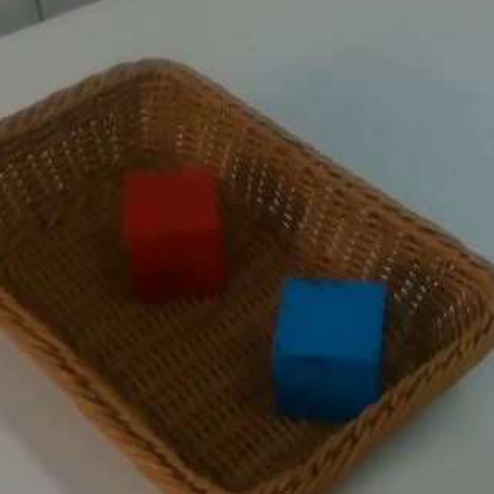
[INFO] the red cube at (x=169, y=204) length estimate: 6.7 cm
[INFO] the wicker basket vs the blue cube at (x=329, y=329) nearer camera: the blue cube
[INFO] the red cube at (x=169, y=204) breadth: 4.7 cm
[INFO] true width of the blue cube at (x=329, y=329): 4.9 cm
